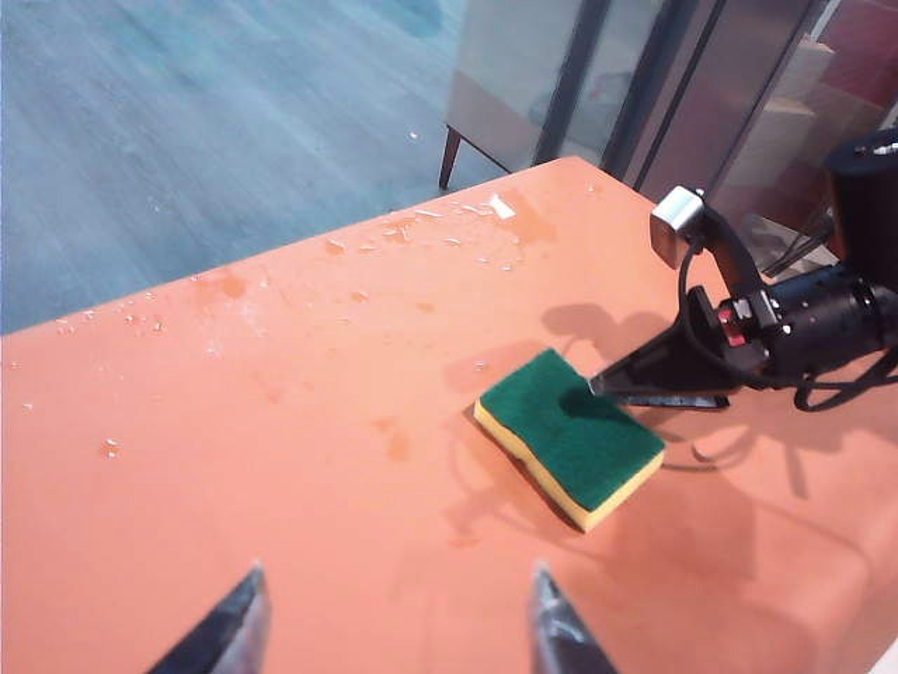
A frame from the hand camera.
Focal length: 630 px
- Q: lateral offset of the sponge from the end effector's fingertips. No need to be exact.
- Right: 3 inches.
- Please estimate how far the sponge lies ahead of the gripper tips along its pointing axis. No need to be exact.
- 10 inches.
